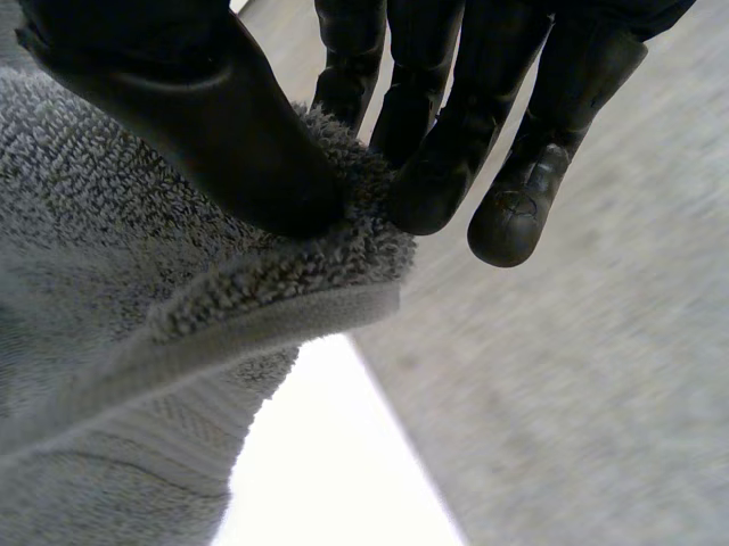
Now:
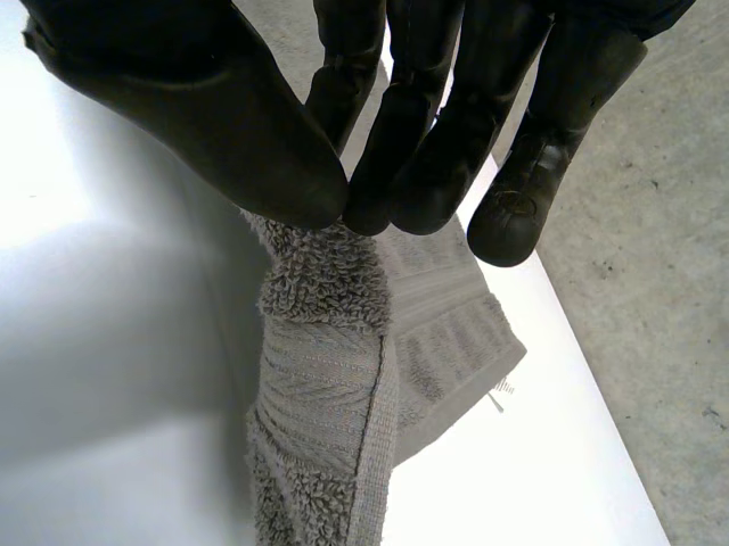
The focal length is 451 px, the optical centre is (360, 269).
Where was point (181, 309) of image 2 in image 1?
out of view
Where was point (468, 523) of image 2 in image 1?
out of view
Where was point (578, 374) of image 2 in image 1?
[395, 458]
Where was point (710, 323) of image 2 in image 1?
[483, 397]
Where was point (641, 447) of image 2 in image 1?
[458, 510]
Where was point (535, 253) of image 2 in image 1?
[356, 355]
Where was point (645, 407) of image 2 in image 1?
[455, 475]
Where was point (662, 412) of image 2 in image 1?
[466, 476]
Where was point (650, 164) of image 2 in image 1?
[424, 276]
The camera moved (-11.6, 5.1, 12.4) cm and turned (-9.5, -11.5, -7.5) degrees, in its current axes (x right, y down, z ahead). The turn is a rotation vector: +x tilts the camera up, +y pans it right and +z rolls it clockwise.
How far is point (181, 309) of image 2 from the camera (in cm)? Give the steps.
In image 1: out of view, so can't triangulate
Depth ≈ 19.9 cm
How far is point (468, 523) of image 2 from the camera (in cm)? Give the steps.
In image 1: out of view, so can't triangulate
Depth ≈ 28.5 cm
